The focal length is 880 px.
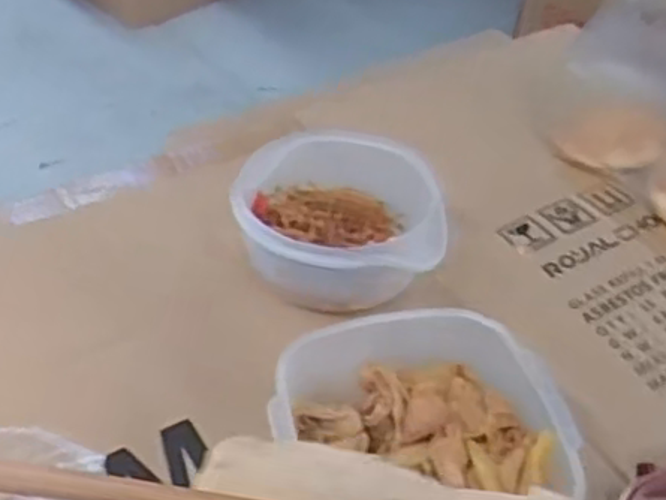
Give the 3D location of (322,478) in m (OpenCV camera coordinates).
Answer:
(-0.003, 0.074, 0.287)

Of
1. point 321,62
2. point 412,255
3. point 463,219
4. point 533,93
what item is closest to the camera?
point 412,255

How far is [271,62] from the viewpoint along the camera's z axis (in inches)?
54.88

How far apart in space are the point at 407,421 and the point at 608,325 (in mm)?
182

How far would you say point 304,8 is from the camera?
4.889ft

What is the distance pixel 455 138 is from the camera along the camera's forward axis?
2.471 ft

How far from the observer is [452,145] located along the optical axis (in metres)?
0.747

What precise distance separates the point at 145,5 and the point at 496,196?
95.6 cm

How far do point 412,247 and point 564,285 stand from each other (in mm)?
119

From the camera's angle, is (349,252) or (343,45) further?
(343,45)

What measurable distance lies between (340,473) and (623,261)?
1.397 ft

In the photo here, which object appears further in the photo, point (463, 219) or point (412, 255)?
point (463, 219)

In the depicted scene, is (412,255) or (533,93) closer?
(412,255)

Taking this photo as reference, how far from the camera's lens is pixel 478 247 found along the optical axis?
2.166 ft

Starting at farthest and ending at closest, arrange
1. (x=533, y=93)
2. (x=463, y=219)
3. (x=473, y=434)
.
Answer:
1. (x=533, y=93)
2. (x=463, y=219)
3. (x=473, y=434)

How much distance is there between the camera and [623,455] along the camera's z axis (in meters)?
0.551

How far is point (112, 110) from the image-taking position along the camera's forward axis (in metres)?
1.327

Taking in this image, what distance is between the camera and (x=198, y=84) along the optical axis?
136.4 cm

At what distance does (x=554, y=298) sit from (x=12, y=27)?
1168mm

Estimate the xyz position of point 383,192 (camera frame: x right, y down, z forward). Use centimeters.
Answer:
(3.9, -4.5, 68.5)

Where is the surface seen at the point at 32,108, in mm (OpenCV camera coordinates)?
(-456, -214, 1332)

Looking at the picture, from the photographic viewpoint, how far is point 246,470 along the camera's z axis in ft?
0.904

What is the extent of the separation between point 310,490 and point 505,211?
1.466ft
